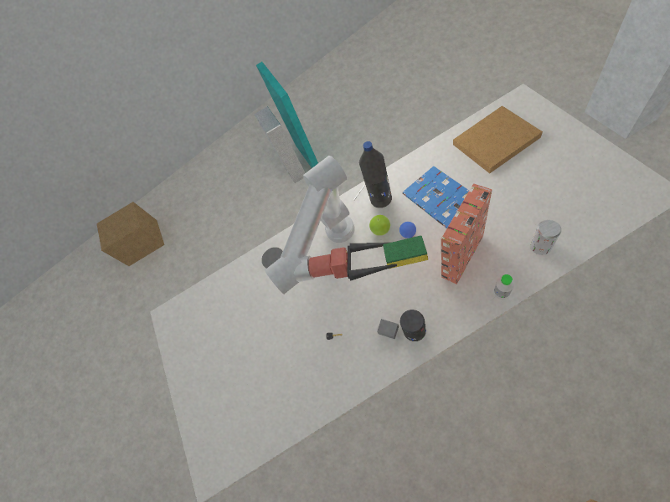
Distance of pixel <397, 326> from the lens? In metres, please. Answer in JSON. Answer: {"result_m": 1.20}
I need the actual distance from pixel <105, 412> to the bottle at <375, 176>, not the on-screen one. In metres, please. Answer in JSON. Answer: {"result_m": 2.34}
Could you estimate how far the ball at <407, 229> is from the camera? In metres, please. Answer in JSON. Answer: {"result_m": 1.32}
What's the z-distance of the box at <497, 139> from the camera? In metres, please. Answer in JSON. Answer: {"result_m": 1.43}
